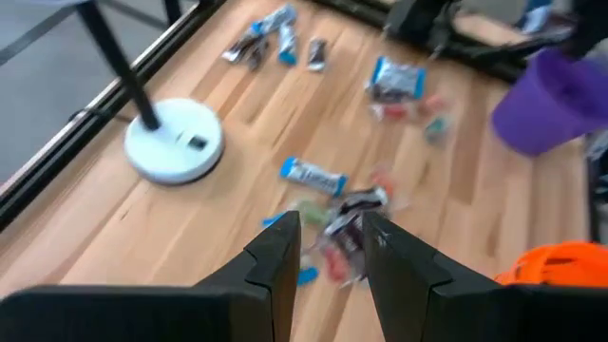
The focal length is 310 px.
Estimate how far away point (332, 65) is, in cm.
56.5
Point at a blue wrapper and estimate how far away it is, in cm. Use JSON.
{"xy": [302, 172], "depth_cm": 44.0}
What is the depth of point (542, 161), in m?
0.530
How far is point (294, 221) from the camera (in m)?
0.094
